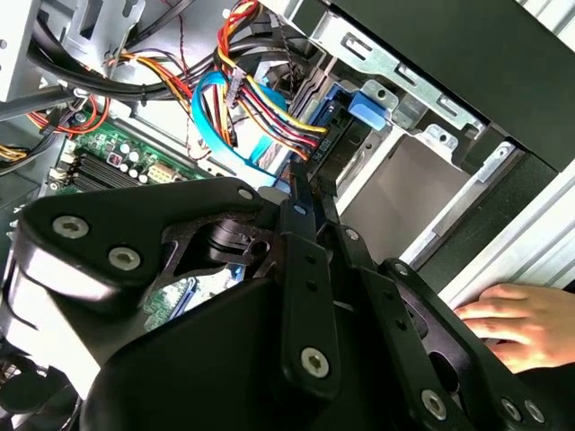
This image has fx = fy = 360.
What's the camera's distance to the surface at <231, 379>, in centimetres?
Approx. 6.2cm

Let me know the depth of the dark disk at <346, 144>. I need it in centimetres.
Approx. 16.9cm

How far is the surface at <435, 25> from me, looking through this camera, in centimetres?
Approx. 13.0cm

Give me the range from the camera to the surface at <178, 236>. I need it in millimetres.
Approx. 91mm

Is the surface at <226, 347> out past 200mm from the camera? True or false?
False

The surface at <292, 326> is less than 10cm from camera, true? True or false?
True

